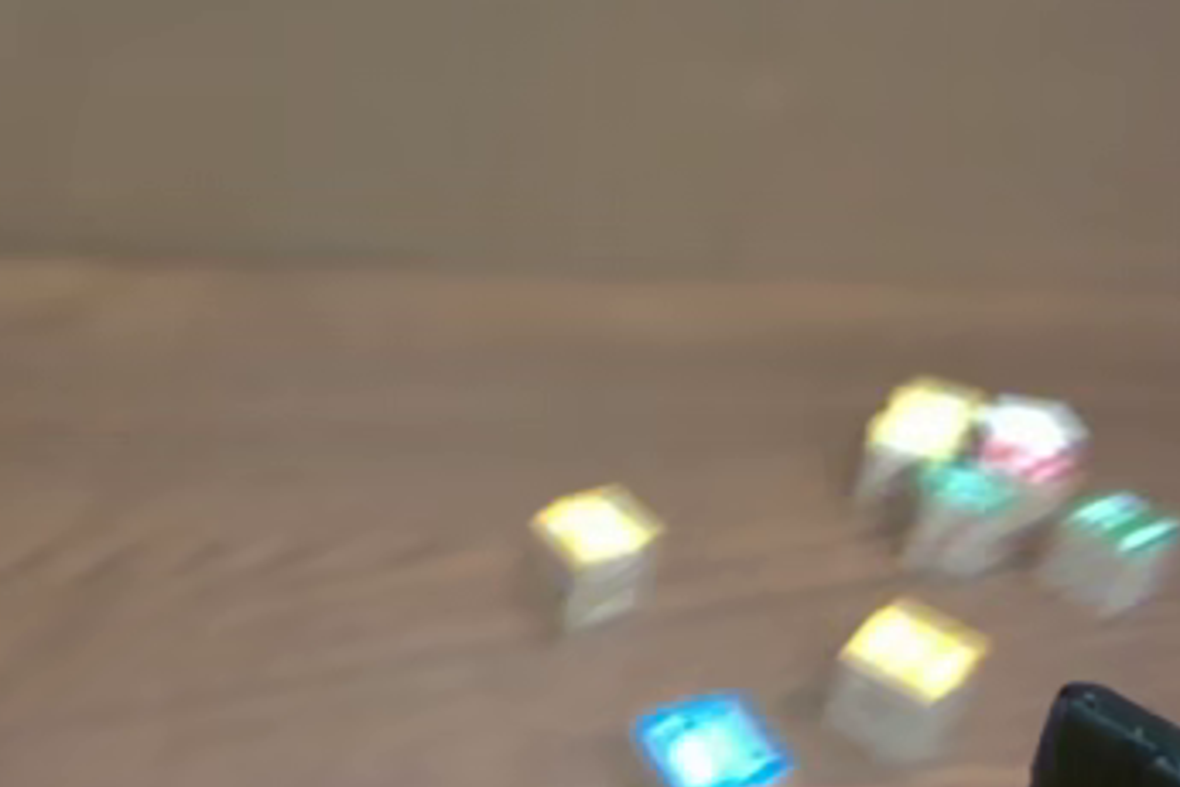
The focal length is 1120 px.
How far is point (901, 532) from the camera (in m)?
0.445
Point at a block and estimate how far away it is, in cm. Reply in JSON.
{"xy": [716, 768], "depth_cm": 29.3}
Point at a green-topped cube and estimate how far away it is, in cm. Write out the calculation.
Position in the image: (1116, 538)
Opposite edges: (1081, 605), (1140, 497)
Apparent span = sqrt((1140 - 1081)^2 + (605 - 497)^2) = 123 px
Physical span ≈ 4.9 cm
Distance = focal length * physical span / apparent span = 1120 * 4.9 / 123 = 44.6 cm
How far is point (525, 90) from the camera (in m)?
0.617
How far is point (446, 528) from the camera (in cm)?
42.8
